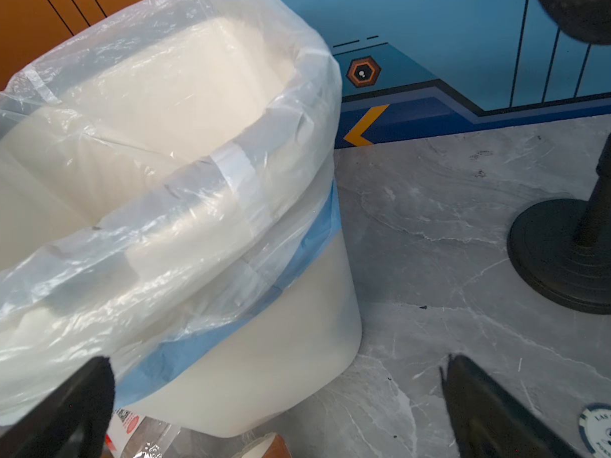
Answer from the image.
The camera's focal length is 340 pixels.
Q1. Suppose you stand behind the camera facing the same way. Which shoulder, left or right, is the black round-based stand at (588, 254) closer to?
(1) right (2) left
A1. (1) right

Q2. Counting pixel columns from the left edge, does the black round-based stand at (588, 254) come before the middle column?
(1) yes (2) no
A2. (2) no

